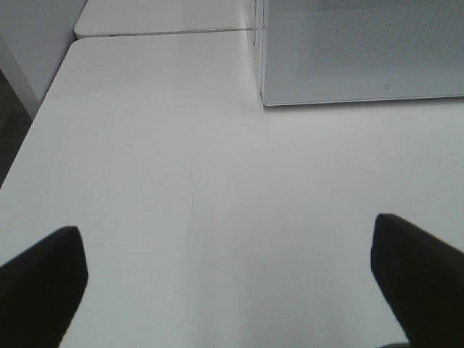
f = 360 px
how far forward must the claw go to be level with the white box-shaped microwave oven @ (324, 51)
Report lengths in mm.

379 millimeters

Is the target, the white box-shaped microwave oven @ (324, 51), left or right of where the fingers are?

right

